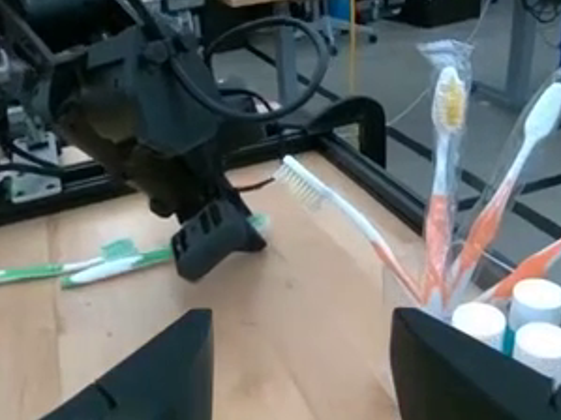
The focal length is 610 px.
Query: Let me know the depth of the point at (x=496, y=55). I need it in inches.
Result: roughly 141.3 inches
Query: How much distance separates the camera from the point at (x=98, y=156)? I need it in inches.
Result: roughly 15.1 inches
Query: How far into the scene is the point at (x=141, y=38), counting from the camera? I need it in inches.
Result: roughly 13.7 inches
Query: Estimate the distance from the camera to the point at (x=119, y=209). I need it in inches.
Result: roughly 23.8 inches
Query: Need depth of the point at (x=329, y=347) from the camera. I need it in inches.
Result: roughly 15.9 inches
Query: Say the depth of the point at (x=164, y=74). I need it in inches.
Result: roughly 13.8 inches
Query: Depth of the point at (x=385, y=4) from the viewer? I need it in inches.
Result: roughly 179.3 inches
